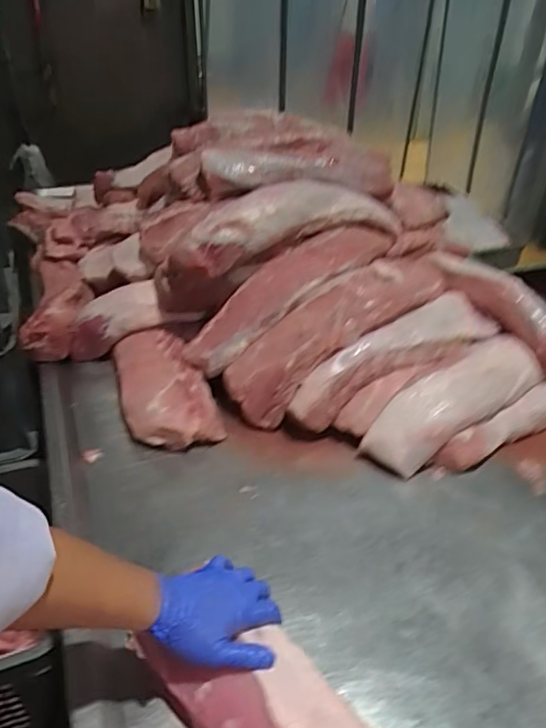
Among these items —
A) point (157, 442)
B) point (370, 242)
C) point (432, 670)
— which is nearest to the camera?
point (432, 670)

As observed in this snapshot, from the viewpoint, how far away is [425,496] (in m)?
0.803

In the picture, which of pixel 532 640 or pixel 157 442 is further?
pixel 157 442

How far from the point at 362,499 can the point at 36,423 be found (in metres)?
0.564

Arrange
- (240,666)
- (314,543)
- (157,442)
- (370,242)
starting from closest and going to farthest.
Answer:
(240,666) < (314,543) < (157,442) < (370,242)

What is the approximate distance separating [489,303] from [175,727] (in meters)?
0.840

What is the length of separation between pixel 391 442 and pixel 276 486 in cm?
18.8

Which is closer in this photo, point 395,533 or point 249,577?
point 249,577

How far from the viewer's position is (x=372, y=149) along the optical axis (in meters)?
1.118

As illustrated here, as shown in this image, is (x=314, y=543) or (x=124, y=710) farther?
(x=314, y=543)

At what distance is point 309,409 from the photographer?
2.846 feet

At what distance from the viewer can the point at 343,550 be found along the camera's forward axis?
71.4 centimetres

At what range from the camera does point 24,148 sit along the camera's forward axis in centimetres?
194.6

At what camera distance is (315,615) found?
634 millimetres

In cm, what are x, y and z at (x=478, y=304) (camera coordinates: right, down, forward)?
(38.7, -11.2, 101.3)

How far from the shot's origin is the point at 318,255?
993 mm

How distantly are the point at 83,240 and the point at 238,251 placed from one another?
0.441m

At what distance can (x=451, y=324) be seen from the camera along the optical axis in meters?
0.960

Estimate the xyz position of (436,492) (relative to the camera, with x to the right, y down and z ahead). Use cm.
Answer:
(24.6, 19.3, 80.9)

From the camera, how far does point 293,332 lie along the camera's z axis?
0.902 metres

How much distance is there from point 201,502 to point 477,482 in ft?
1.375

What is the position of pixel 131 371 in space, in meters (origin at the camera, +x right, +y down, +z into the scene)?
(-0.247, 0.012, 0.940)

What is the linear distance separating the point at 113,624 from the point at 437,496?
0.507 m
